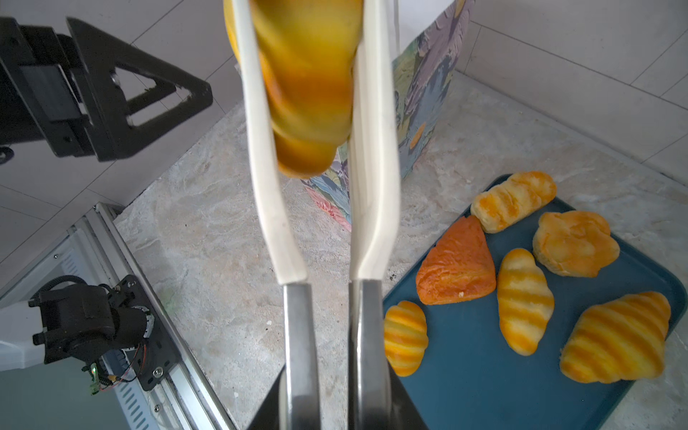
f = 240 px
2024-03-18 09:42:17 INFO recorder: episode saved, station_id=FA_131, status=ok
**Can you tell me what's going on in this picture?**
A gripper with pale fingers holds a golden-brown bread-like item above a marbled surface, with more bread-like pieces on and around a dark teal tray and another robot arm at the left.

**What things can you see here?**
Bread-like pieces, a tray, a gripper, a patterned bag or box, robot parts, a metal rail

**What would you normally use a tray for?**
A tray is normally used for holding, carrying or serving things such as food.

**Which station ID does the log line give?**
The log line gives the station ID as FA_131.

**Give me the range from the camera to the darker orange triangle at (457, 264).**
33.8 cm.

**Please work out how wide the darker orange triangle at (457, 264) is.**
10.4 cm.

